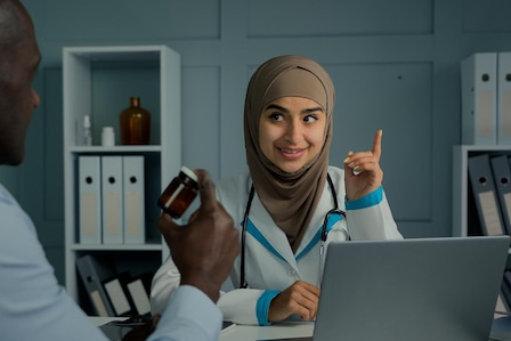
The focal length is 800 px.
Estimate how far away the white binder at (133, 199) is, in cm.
343.4
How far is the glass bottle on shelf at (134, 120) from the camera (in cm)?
357.8
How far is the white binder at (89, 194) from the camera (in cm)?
345.3
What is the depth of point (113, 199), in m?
3.45
